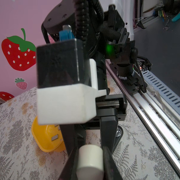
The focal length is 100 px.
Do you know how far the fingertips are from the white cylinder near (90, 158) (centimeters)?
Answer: roughly 2.0 cm
